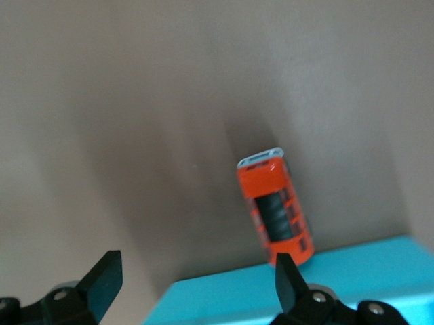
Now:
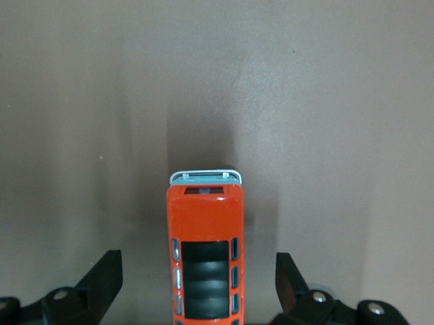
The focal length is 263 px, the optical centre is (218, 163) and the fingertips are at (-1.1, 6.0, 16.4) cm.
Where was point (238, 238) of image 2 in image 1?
[286, 187]
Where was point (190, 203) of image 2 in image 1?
[251, 175]
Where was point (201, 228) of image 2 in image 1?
[262, 187]
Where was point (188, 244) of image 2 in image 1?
[258, 198]
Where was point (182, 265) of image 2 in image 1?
[259, 211]
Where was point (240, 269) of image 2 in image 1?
[295, 206]
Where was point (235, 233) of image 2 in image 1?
[283, 185]
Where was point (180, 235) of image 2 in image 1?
[251, 195]
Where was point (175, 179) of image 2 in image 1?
[241, 164]
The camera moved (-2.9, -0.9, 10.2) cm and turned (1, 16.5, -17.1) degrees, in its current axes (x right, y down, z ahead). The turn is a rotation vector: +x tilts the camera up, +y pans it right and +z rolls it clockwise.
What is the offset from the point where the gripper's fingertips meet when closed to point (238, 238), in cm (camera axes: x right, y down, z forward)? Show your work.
Match in image 1: (286, 187)
Lens distortion: small
With the camera's turn undone = (286, 187) rotated by (-1, -16.5, 17.1) degrees = (200, 198)
Disparity in y = 198 - 238 = -40 px
Pixels from centre = 198 - 163 = 35 px
Depth = (focal length × move down - pixels from centre × move ahead) / disparity = (263 × (-0.9) - 35 × 10.2) / (-40) = (-236.7 - 357) / (-40) = -593.7 / (-40) = 14.8 cm
Right of the camera = (x - centre x) × depth / focal length = (238 - 218) × 14.8 / 263 = 1.1 cm
Down from the camera = (y - centre y) × depth / focal length = (238 - 163) × 14.8 / 263 = 4.2 cm
Offset = (right, down, depth) - fingertips = (1.1, 4.2, 14.8) - (-1.1, 6.0, 16.4) = (2.2, -1.8, -1.6) cm
Between the fingers? no
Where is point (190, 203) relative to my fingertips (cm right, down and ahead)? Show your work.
Match in image 1: (251, 175)
Lens distortion: small
With the camera's turn undone = (251, 175) rotated by (-1, -16.5, 17.1) degrees = (170, 178)
Disparity in y = 178 - 203 = -25 px
Pixels from centre = 178 - 163 = 15 px
Depth = (focal length × move down - pixels from centre × move ahead) / disparity = (263 × (-0.9) - 15 × 10.2) / (-25) = (-236.7 - 153) / (-25) = -389.7 / (-25) = 15.6 cm
Right of the camera = (x - centre x) × depth / focal length = (190 - 218) × 15.6 / 263 = -1.7 cm
Down from the camera = (y - centre y) × depth / focal length = (203 - 163) × 15.6 / 263 = 2.4 cm
Offset = (right, down, depth) - fingertips = (-1.7, 2.4, 15.6) - (-1.1, 6.0, 16.4) = (-0.6, -3.6, -0.8) cm
Between the fingers? no
